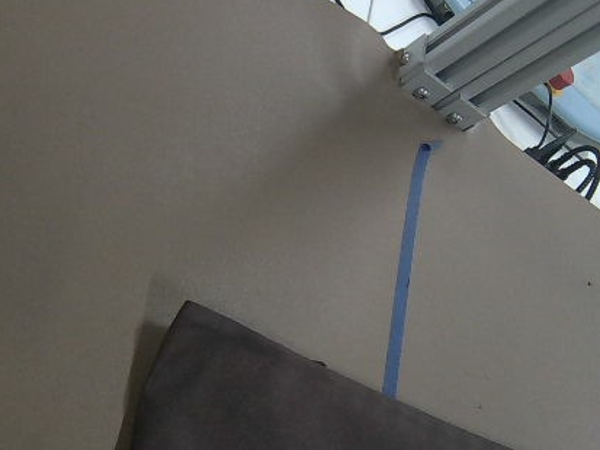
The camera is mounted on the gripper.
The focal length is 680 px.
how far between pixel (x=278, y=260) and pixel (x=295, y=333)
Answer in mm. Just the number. 39
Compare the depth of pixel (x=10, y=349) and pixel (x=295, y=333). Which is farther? pixel (x=295, y=333)
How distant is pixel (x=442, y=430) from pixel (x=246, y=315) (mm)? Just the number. 142
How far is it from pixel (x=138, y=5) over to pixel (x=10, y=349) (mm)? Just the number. 193
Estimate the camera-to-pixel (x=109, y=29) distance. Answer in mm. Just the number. 342
